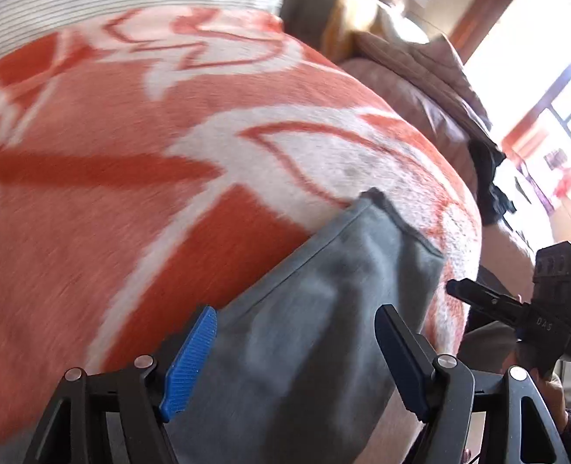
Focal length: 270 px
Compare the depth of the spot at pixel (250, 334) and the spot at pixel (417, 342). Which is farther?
spot at pixel (250, 334)
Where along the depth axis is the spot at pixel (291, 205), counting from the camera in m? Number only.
0.262
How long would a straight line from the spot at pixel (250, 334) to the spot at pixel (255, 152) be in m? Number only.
0.186
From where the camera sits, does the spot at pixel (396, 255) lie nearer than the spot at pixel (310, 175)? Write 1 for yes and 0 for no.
1
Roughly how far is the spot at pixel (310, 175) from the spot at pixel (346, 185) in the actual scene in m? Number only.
0.046
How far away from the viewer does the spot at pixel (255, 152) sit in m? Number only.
0.274
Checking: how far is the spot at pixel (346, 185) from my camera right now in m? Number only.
0.304
